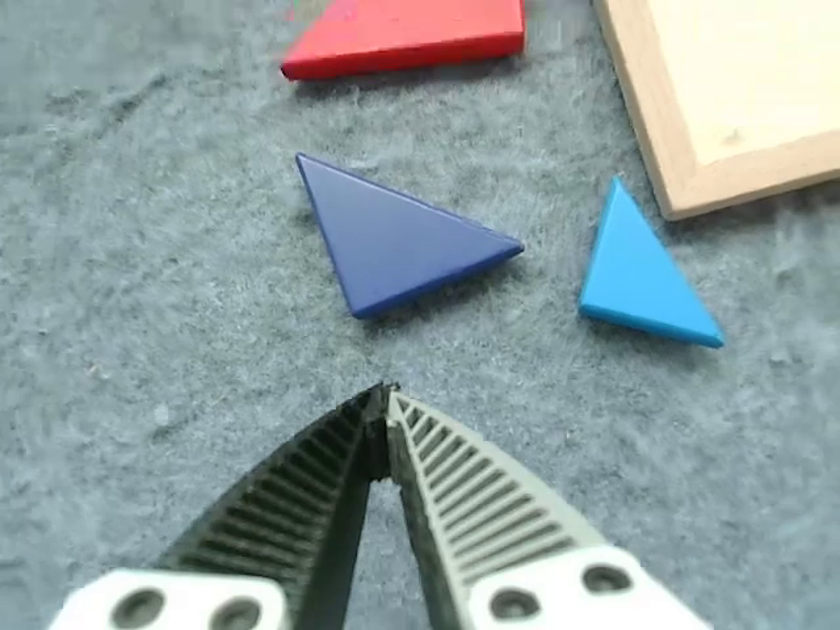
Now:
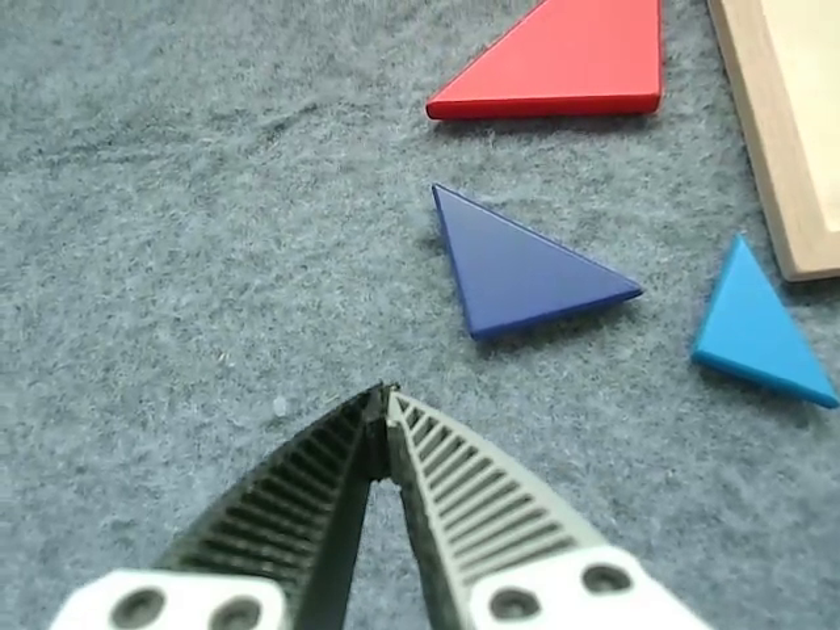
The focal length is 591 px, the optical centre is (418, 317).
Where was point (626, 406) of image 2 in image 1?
[520, 370]
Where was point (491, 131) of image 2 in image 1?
[355, 88]
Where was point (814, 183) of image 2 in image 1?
[689, 113]
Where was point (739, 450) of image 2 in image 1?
[633, 402]
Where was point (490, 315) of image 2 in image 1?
[370, 291]
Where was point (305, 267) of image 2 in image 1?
[174, 260]
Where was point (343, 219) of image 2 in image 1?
[209, 204]
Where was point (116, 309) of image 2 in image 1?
out of view
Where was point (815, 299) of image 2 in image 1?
[696, 236]
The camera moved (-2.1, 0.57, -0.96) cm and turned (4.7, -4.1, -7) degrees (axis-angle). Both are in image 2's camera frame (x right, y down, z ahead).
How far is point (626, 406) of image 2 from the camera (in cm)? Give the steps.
Same point in image 1: (520, 370)
Lens distortion: small
With the camera's turn undone = (520, 370) rotated by (-4.7, 4.1, 7) degrees = (555, 435)
Shift in x = 555 - 626 = -71 px
Pixels from centre = 555 - 418 = 137 px
Depth = (focal length * move right - pixels from centre * move ahead) / shift = (591 * (-2.1) - 137 * (-0.96)) / (-71) = (-1241.1 - (-131.52)) / (-71) = -1109.58 / (-71) = 15.6 cm
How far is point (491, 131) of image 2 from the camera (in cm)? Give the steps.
Same point in image 1: (355, 88)
Lens distortion: small
With the camera's turn undone = (355, 88) rotated by (-4.7, 4.1, 7) degrees = (423, 140)
Shift in x = 423 - 491 = -68 px
Pixels from centre = 423 - 418 = 5 px
Depth = (focal length * move right - pixels from centre * move ahead) / shift = (591 * (-2.1) - 5 * (-0.96)) / (-68) = (-1241.1 - (-4.8)) / (-68) = -1236.3 / (-68) = 18.2 cm
